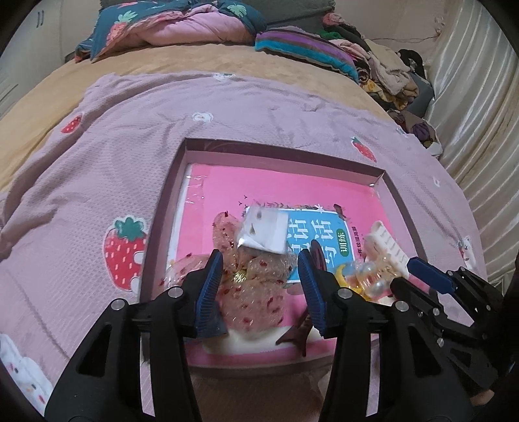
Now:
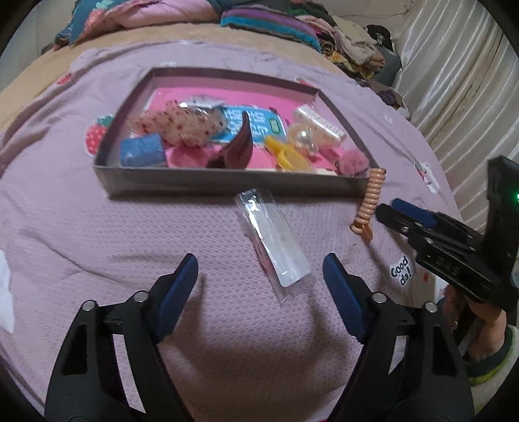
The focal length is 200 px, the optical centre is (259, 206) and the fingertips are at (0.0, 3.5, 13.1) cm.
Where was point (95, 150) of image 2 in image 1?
[122, 283]
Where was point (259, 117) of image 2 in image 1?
[326, 229]
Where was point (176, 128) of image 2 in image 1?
[236, 289]
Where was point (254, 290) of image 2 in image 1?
out of view
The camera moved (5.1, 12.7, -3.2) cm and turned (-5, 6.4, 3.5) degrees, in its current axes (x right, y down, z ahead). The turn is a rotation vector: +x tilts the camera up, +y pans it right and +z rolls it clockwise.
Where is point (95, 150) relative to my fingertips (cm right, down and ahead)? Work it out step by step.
Match in image 1: (122, 283)
Lens distortion: too large to triangulate
Depth by eye ≈ 16.2 cm
Right of the camera ≈ -18.3 cm
Down from the camera ≈ -6.3 cm
Offset = (right, down, depth) - fingertips = (-18.3, -6.3, 16.2) - (0.0, 3.5, 13.1) = (-18.3, -9.8, 3.1) cm
Would the fingertips close on that exact spot? no
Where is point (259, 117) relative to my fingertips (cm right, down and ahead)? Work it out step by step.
Match in image 1: (326, 229)
Lens distortion: too large to triangulate
Depth by eye ≈ 25.9 cm
Right of the camera ≈ 0.1 cm
Down from the camera ≈ -12.5 cm
Offset = (right, down, depth) - fingertips = (0.1, -12.5, 25.9) - (0.0, 3.5, 13.1) = (0.1, -16.0, 12.8) cm
Would the fingertips close on that exact spot? no
